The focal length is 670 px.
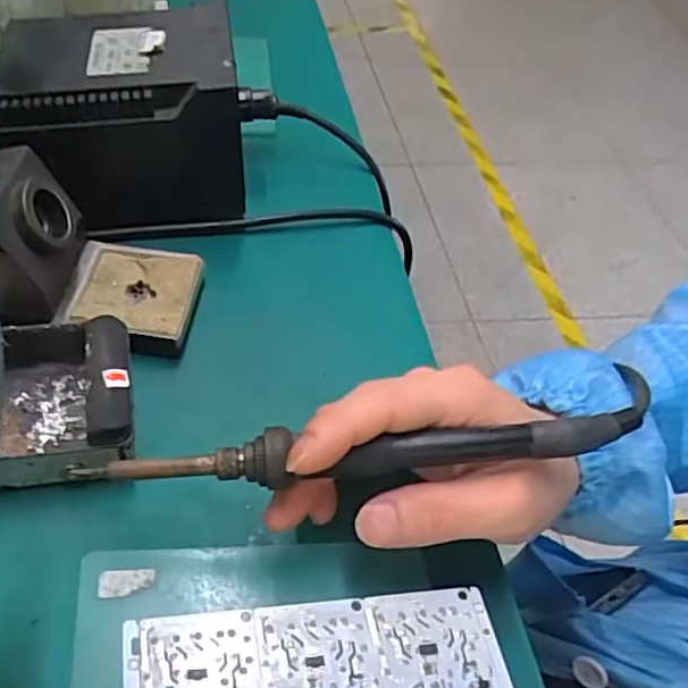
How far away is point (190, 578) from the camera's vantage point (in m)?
0.26

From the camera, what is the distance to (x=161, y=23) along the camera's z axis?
0.42 metres

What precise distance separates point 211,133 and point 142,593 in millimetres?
255

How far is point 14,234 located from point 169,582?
183 mm

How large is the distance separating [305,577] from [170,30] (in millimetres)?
338

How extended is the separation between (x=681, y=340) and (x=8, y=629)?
33.6 centimetres

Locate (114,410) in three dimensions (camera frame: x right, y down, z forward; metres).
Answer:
(-0.102, 0.029, 0.282)

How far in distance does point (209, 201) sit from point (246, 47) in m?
0.26

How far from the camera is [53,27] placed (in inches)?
16.48

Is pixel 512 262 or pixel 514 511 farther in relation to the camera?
pixel 512 262

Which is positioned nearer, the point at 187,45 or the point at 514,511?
the point at 514,511

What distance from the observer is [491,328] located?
1487 mm

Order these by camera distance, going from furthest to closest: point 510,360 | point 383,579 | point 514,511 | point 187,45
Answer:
point 510,360 → point 187,45 → point 383,579 → point 514,511

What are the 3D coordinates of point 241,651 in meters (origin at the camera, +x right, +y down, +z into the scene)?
(-0.037, 0.110, 0.226)

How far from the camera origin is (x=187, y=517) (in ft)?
0.94

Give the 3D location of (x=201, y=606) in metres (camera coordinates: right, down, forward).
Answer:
(-0.057, 0.106, 0.254)

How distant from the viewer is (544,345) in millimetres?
1533

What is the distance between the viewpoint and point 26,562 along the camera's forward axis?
0.840ft

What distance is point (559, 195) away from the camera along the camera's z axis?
1863 millimetres

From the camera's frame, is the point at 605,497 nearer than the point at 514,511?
No

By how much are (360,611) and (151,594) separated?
84mm

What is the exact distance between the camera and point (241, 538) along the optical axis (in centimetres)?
28.4

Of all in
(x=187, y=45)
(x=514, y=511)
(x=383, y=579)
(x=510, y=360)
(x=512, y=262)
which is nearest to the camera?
(x=514, y=511)
